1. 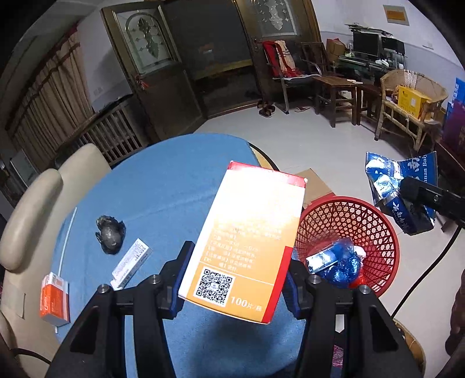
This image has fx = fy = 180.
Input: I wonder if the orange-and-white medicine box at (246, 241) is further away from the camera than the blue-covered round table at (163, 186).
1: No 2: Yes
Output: 1
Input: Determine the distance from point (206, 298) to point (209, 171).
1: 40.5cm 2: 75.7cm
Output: 1
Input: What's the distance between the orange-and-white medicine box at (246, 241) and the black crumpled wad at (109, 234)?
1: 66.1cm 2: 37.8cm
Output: 2
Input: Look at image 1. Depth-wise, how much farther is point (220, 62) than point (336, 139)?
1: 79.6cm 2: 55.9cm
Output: 2
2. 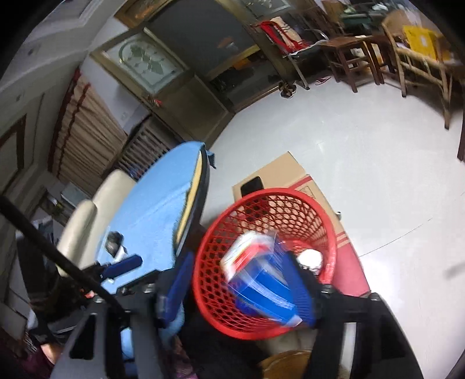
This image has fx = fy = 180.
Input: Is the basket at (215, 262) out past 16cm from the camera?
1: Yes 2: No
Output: 1
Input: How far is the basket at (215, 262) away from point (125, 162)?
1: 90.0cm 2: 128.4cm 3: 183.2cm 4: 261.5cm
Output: 4
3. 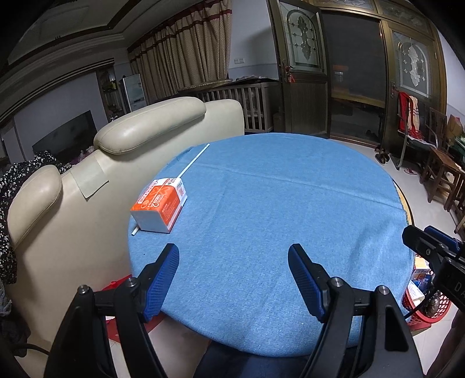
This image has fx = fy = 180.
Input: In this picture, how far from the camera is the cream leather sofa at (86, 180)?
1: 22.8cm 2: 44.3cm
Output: 2
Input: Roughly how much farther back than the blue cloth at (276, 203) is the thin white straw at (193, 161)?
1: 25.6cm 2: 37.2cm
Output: 1
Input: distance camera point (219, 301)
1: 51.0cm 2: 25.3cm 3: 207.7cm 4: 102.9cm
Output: 2
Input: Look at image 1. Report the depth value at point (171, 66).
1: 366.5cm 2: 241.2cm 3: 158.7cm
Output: 3
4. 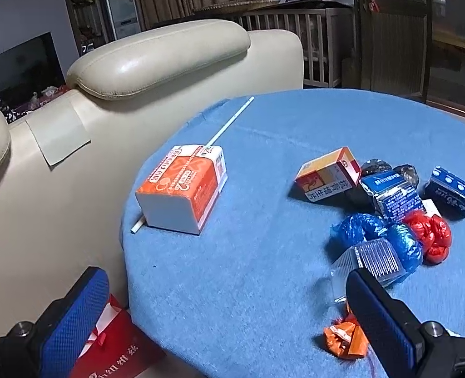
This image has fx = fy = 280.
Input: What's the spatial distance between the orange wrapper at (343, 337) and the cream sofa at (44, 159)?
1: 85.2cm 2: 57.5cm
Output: 2
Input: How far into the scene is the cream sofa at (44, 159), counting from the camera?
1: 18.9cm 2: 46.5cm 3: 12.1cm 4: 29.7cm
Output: 2
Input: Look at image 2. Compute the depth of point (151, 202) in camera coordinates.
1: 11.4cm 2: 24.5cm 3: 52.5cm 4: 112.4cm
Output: 3
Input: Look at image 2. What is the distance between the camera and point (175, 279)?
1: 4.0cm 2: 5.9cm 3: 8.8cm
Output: 3
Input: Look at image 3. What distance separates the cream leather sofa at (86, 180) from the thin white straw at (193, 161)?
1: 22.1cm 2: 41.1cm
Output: 2
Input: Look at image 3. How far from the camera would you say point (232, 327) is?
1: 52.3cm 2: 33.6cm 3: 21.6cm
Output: 3
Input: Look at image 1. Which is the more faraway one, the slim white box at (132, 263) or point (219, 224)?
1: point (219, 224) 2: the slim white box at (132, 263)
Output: 2
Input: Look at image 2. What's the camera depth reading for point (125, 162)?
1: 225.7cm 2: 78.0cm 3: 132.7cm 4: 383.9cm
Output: 1
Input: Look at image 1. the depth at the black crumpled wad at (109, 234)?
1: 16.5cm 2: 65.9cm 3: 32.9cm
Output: 3
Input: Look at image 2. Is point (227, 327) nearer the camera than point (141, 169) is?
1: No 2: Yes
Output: 2
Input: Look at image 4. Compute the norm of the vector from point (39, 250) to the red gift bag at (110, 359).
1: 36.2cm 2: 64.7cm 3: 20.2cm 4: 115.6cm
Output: 1
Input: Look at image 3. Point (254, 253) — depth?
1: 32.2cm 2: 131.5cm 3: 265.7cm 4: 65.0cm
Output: 1
